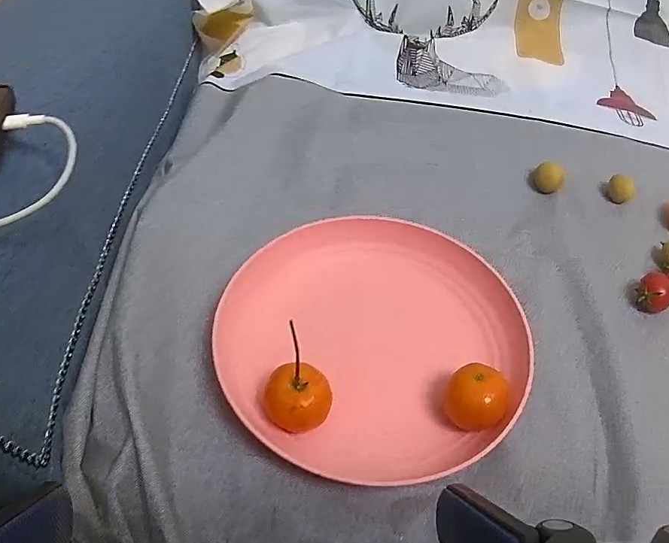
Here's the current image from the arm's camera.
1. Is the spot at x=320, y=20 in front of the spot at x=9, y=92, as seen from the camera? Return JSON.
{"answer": false}
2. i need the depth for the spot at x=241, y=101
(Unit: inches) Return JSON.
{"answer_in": 21.1}
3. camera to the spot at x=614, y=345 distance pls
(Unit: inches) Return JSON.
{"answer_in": 14.5}
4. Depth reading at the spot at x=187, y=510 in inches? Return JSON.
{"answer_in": 11.1}
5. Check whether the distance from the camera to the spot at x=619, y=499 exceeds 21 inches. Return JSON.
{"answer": false}
